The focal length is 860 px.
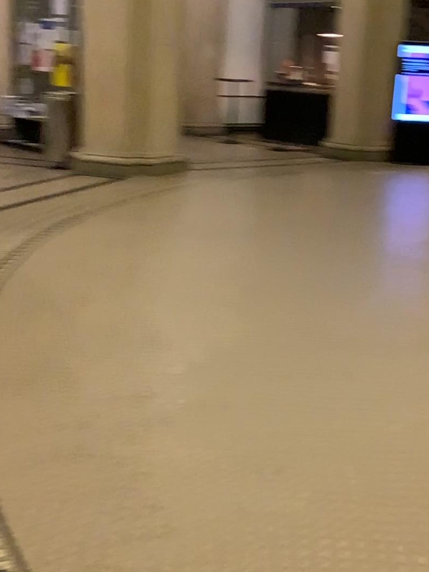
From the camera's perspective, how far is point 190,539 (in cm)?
257

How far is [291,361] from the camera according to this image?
408 cm

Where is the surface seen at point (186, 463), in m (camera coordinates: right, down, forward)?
(-0.10, 0.62, 3.05)

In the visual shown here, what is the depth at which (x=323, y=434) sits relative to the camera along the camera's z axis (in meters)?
3.31

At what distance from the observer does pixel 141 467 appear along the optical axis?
3.00m

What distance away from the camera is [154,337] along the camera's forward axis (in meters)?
4.32

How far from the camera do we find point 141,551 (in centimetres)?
249

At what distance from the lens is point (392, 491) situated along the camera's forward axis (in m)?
2.88

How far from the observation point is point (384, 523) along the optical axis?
267cm

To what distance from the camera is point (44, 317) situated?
451 cm
